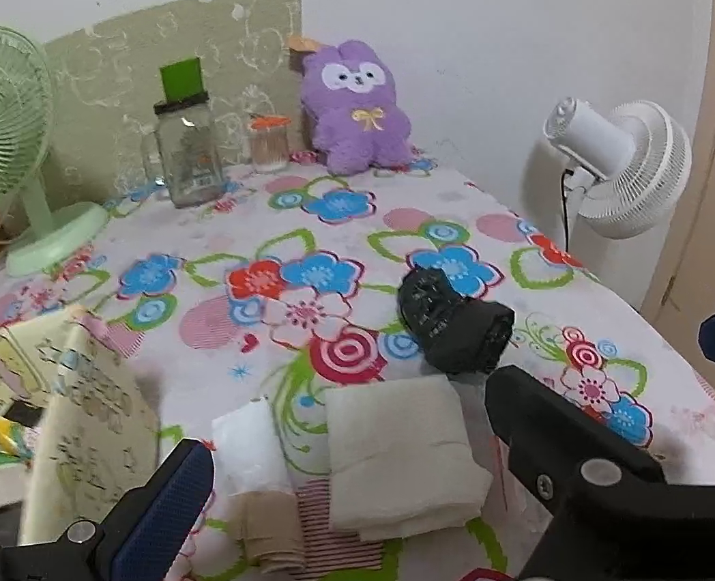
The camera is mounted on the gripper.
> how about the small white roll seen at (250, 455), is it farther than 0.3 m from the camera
no
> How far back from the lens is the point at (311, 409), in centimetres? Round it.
roughly 24 cm
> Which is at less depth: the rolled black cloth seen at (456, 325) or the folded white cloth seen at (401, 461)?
the folded white cloth
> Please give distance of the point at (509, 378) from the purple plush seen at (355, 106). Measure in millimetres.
roughly 502 mm
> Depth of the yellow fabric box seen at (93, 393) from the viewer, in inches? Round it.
roughly 6 in
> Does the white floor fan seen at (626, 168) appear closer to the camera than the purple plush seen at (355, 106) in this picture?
no
